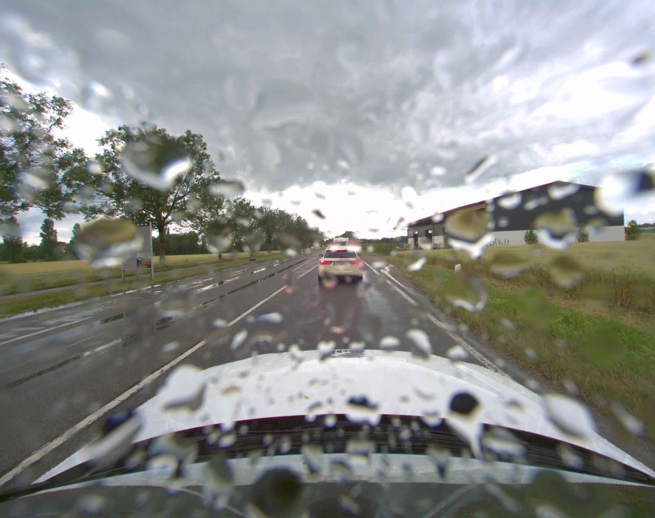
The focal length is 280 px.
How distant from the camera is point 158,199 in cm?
2446

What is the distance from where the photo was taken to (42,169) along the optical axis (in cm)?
1480

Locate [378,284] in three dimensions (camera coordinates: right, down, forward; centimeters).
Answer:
(192, 94, 1048)

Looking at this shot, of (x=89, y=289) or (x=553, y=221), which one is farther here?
(x=553, y=221)

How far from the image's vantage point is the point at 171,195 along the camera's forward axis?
28.9 m

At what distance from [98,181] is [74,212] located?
9482 millimetres

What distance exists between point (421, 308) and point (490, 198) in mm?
44893

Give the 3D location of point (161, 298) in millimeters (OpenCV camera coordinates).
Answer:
(-5594, 1288, 9832)

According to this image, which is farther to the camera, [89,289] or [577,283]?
[89,289]

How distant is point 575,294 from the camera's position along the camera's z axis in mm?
8317

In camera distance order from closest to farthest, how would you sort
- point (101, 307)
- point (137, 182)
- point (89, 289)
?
point (101, 307), point (89, 289), point (137, 182)

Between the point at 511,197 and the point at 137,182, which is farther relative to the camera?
the point at 511,197

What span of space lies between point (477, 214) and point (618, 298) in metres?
46.1

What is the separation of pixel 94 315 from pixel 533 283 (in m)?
13.7

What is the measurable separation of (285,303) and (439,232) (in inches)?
2653

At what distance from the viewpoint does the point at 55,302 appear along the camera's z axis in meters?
10.8

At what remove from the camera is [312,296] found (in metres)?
8.65

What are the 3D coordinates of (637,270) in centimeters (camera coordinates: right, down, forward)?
(770, 28, 668)

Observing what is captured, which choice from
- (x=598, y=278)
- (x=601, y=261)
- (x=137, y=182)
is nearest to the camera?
(x=598, y=278)

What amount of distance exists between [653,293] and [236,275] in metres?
16.7

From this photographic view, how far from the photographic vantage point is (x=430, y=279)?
1003 centimetres

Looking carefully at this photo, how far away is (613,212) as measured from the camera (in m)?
43.1

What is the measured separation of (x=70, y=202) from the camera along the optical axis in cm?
1563
